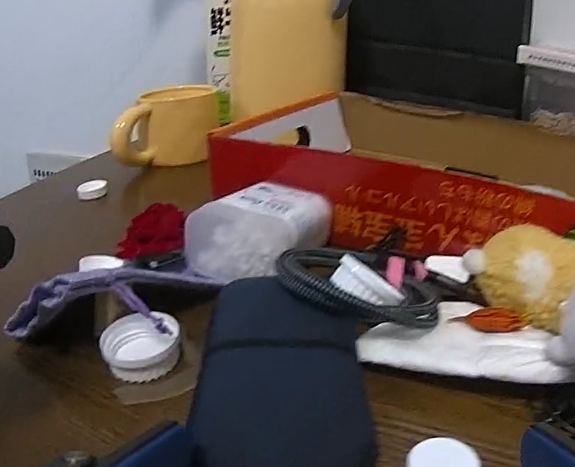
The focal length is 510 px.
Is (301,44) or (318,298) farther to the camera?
(301,44)

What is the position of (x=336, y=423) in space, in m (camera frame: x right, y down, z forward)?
(0.017, 0.070, 0.178)

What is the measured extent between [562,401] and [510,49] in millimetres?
492

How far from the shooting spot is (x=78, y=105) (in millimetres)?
1153

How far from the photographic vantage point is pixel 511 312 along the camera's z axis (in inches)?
9.78

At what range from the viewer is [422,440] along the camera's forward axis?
20.0 cm

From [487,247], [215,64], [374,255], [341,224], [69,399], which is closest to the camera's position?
[69,399]

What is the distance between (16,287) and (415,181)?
0.934ft

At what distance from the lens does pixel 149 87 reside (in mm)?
1022

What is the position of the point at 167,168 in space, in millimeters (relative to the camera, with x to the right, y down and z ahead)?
(-133, -74, 559)

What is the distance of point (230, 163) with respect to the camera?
0.385 metres

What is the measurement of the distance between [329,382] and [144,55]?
3.172ft

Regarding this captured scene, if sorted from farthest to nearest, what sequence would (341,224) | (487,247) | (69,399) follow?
(341,224) > (487,247) > (69,399)

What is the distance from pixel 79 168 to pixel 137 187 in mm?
130

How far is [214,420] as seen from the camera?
18.1cm

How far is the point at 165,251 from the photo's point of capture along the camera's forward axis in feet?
1.046

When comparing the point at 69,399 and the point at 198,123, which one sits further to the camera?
the point at 198,123

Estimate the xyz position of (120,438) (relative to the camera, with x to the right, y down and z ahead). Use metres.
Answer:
(-0.076, 0.087, 0.205)

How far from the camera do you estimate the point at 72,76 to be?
3.705 ft

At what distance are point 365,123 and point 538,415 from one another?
1.354 ft

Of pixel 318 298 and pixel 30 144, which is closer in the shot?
pixel 318 298

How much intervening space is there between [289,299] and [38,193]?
38.8 cm

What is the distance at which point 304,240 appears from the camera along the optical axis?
309 millimetres
